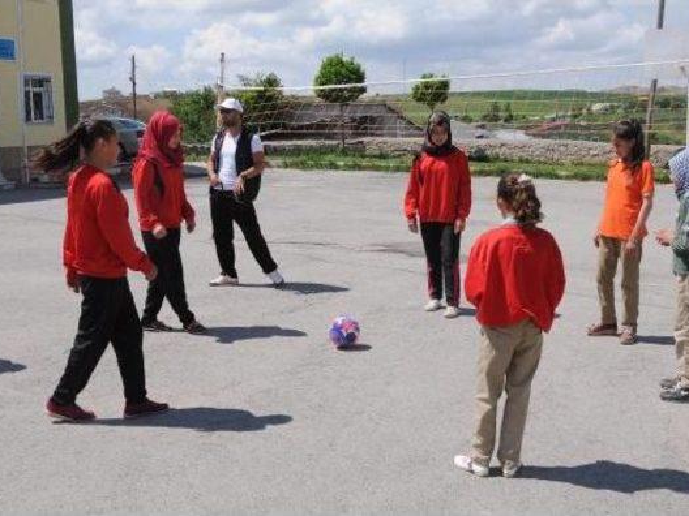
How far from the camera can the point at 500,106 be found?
24.8 meters

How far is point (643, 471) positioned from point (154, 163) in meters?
4.36

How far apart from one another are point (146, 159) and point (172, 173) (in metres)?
0.26

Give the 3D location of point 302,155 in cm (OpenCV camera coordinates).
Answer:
(-126, -306, 2642)

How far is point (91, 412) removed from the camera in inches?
210

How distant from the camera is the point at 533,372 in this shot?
436cm

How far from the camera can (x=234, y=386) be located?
19.4ft

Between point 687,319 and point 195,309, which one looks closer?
point 687,319

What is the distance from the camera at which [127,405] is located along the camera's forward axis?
5319mm

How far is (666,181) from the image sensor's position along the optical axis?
1889cm

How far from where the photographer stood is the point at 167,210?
7.19 meters

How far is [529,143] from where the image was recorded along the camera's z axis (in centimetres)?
2393

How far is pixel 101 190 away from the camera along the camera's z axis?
502 centimetres

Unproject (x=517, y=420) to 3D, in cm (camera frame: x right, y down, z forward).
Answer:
(85, 80, 434)

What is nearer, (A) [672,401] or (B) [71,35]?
(A) [672,401]

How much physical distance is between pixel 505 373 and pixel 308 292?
4637 millimetres

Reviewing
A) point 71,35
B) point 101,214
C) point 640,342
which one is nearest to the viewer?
point 101,214

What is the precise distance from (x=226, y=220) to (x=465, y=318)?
2743 millimetres

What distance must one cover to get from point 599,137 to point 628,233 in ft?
58.2

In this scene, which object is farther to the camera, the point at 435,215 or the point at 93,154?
the point at 435,215

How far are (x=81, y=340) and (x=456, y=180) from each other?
149 inches

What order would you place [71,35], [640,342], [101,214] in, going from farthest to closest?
[71,35]
[640,342]
[101,214]

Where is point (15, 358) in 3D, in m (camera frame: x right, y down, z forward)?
(-2.43, 0.74, 6.57)
